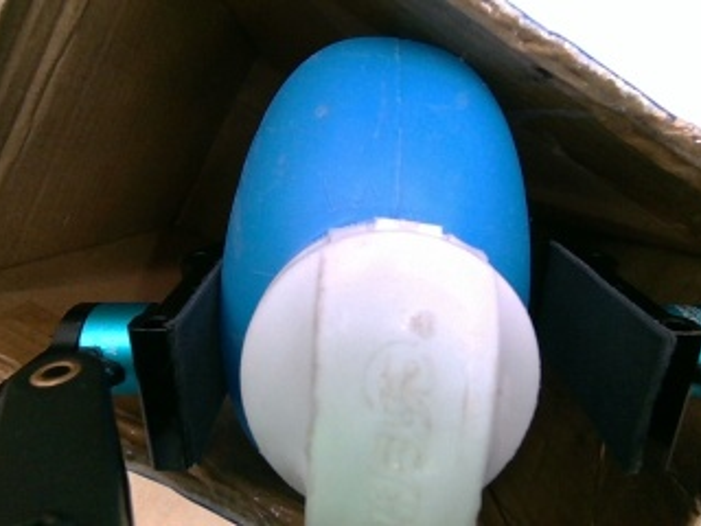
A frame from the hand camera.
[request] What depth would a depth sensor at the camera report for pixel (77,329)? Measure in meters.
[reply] 0.072
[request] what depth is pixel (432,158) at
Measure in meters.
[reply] 0.071
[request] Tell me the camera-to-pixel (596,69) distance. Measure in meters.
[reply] 0.073
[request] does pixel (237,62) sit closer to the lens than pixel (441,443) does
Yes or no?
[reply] No.
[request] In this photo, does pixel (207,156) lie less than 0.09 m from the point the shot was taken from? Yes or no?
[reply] No.
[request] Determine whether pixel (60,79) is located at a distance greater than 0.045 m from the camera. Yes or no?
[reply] Yes.
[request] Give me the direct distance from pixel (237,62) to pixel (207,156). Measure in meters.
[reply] 0.048
